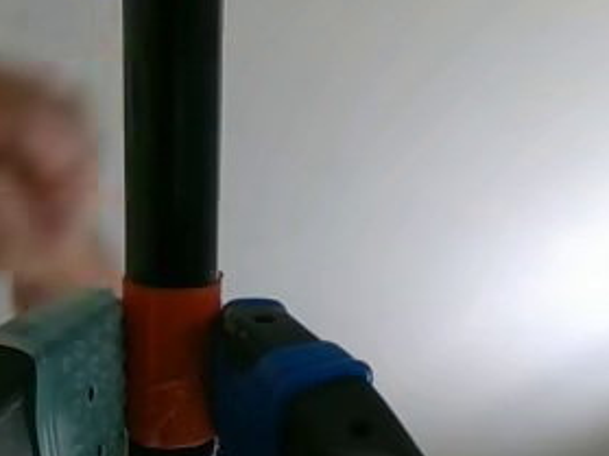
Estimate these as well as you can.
At which pixel can you see the rod, and how far away, in m?
Answer:
<175, 110>, 0.11 m
Need depth of the point at <599, 426> from the camera.
Answer:
Maybe 2.16 m.
